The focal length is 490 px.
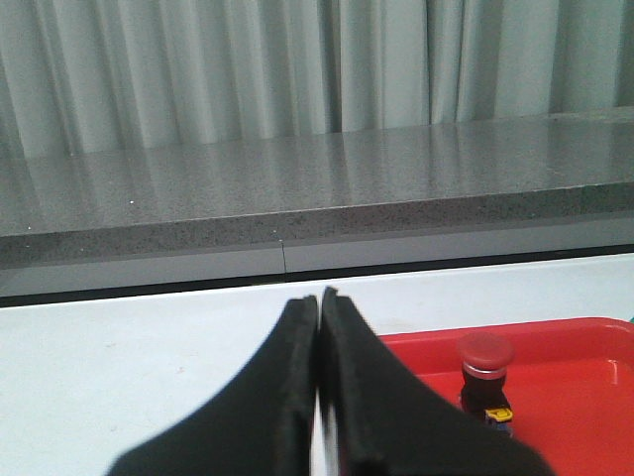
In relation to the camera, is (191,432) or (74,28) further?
(74,28)

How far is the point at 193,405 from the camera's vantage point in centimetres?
42.6

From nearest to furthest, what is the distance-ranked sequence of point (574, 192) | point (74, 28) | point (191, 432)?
point (191, 432) < point (574, 192) < point (74, 28)

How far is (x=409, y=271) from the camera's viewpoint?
64.0 centimetres

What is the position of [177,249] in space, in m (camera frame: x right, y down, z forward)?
(-0.176, 0.040, 0.616)

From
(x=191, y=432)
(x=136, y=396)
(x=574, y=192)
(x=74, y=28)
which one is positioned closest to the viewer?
(x=191, y=432)

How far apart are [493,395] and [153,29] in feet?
3.500

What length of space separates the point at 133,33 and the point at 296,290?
787mm

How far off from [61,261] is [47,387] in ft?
0.647

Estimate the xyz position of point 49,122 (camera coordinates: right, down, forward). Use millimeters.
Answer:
(-624, -222, 1147)

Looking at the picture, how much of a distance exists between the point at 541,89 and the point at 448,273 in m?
0.770

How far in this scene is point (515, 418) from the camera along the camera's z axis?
0.380 m

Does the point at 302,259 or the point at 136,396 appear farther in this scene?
the point at 302,259

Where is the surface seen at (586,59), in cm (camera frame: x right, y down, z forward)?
(65.4, -38.3, 119.7)

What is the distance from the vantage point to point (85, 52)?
1106 millimetres

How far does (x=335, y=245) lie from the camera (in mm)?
623

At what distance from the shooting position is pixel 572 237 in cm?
62.5

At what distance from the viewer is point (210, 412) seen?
0.067 m

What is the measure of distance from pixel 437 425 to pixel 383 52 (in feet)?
3.798

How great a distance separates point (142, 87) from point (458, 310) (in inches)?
35.34

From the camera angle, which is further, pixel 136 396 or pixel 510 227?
pixel 510 227

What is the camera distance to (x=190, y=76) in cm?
112.9

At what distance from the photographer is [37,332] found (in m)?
0.556
